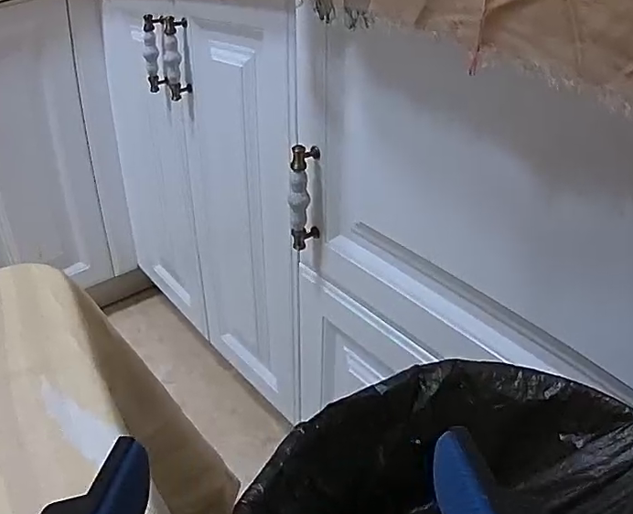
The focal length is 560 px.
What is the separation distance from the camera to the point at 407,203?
48.6 cm

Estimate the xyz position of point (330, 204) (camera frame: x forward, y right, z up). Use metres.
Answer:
(0.577, 0.015, 0.054)

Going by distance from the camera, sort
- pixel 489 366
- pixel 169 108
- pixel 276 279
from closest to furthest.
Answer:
pixel 489 366 → pixel 276 279 → pixel 169 108

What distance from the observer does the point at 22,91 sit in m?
0.88

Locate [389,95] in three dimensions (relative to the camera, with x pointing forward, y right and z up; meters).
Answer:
(0.458, 0.062, 0.136)

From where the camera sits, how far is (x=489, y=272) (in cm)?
43.6

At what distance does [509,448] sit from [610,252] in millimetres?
147

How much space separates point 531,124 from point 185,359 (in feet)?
2.83

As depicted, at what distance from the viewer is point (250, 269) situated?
765 mm

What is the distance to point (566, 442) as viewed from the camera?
309mm

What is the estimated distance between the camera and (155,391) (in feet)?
1.18

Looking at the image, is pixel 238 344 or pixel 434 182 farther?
pixel 238 344

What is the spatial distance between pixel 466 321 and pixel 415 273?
0.07 m

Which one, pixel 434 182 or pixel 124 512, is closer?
pixel 124 512

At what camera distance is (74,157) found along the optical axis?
3.312 ft

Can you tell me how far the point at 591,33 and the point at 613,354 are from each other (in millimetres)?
228

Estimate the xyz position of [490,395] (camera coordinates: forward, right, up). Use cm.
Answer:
(31.6, 10.5, -8.1)

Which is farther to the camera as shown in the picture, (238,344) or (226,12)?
(238,344)

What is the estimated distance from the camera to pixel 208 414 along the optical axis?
94.9 cm

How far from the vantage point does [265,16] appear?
0.55 meters

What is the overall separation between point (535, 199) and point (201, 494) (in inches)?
12.82

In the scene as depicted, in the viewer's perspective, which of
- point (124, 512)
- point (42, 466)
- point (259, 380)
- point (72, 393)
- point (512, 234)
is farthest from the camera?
point (259, 380)

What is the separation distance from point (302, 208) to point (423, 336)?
17.7 centimetres
